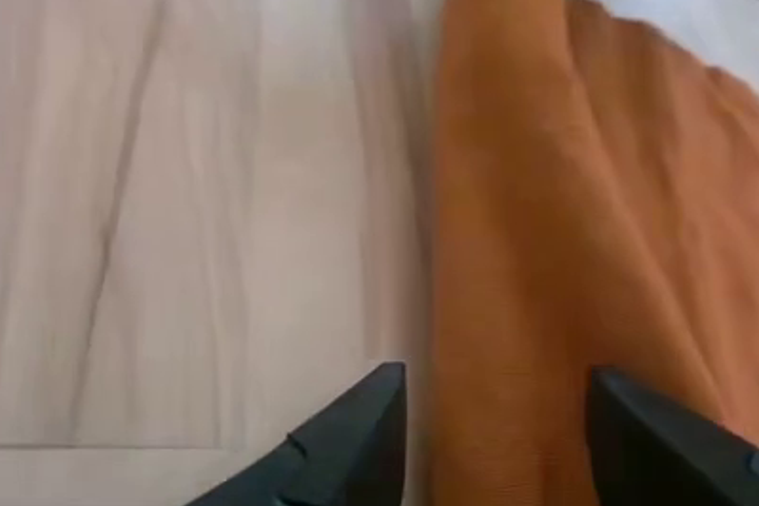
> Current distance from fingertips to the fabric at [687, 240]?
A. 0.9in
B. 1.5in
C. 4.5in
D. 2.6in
C.
